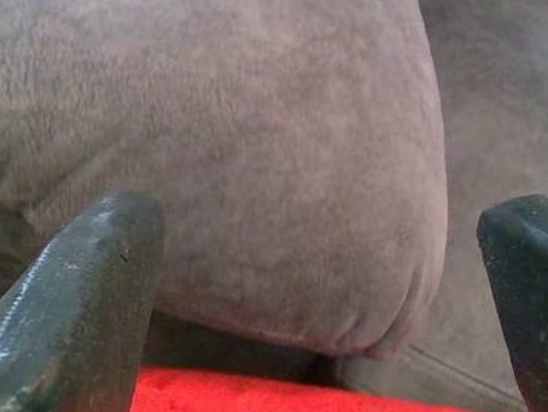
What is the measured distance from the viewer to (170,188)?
0.198 metres

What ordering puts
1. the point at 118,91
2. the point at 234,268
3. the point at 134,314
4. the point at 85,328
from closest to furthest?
the point at 85,328 → the point at 134,314 → the point at 118,91 → the point at 234,268

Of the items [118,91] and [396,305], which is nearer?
[118,91]

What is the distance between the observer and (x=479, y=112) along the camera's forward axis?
427 millimetres

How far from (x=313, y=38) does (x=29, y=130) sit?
4.78 inches

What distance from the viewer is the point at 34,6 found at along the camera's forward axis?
20.0 centimetres

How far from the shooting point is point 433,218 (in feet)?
0.866

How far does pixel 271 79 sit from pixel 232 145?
3.3 centimetres

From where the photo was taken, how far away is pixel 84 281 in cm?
7.1

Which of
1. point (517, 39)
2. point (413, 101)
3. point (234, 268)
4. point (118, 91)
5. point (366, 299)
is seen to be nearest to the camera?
point (118, 91)

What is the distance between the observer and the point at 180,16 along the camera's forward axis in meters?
0.209

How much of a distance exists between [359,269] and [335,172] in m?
0.042

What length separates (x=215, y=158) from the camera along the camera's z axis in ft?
0.654

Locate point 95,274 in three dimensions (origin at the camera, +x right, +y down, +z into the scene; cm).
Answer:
(-2.3, 0.9, 7.3)

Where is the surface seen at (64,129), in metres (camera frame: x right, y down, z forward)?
(-0.072, -0.027, 0.190)

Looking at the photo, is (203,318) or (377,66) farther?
(377,66)

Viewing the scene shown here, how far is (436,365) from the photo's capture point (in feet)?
1.080

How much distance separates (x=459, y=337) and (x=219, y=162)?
0.211 meters

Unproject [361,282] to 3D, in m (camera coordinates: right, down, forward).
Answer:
(0.037, 0.032, 0.230)

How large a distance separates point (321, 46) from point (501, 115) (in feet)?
0.826

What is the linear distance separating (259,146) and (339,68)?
0.199 feet

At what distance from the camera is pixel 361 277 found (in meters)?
0.229
